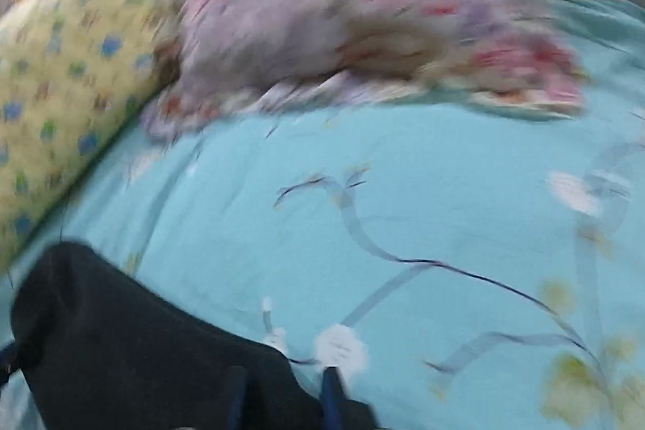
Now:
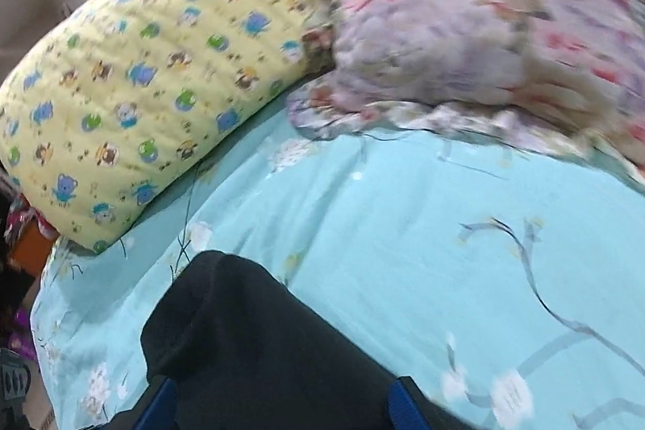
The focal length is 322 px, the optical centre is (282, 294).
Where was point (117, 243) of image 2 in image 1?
[5, 277]
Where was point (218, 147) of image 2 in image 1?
[85, 173]
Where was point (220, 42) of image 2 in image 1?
[79, 69]
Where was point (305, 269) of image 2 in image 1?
[142, 267]
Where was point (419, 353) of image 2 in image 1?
[237, 324]
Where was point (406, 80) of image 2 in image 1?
[239, 70]
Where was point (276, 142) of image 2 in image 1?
[131, 157]
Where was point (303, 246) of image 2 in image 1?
[141, 246]
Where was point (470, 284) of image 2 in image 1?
[286, 244]
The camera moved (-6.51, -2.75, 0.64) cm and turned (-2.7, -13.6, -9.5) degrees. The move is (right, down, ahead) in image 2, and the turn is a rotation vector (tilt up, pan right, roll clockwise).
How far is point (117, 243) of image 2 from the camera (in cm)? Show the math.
In image 1: (5, 277)
Lens distortion: too large to triangulate
Depth by eye ≈ 38.0 cm
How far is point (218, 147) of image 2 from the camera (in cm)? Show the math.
In image 1: (85, 173)
Lens distortion: too large to triangulate
Depth by eye ≈ 41.4 cm
